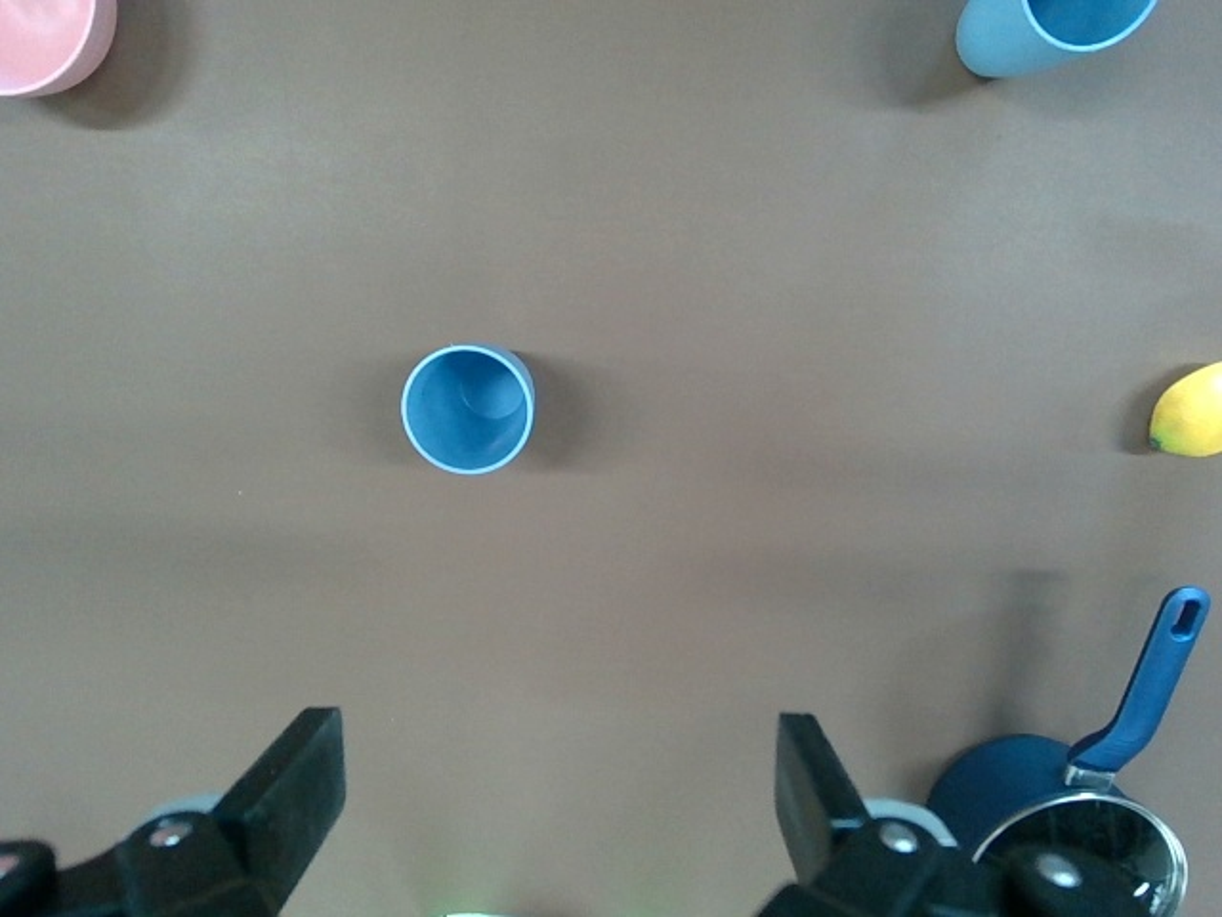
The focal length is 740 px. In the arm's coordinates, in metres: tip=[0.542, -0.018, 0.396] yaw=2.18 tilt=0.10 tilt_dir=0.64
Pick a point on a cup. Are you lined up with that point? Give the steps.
Cup: at (468, 396)
Where the gripper would land: (594, 428)
Gap right in the picture ≈ -0.092 m
Gap up in the picture ≈ 0.026 m
Picture right, in the arm's axes = (cos(yaw), sin(yaw)) = (cos(2.18), sin(2.18)) = (-0.572, 0.820)
Picture up, in the arm's axes = (-sin(yaw), cos(yaw)) = (-0.820, -0.572)
Move = gap right × picture right + gap up × picture up = -0.092 × (-0.572, 0.820) + 0.026 × (-0.820, -0.572) = (0.031, -0.090) m
Goal = tip + move = (0.542, -0.018) + (0.031, -0.090) = (0.573, -0.108) m
Length of the move = √(0.031² + (-0.090)²) = 0.095 m
Lined up (within 0.02 m)? 0.095 ≥ 0.02, so no
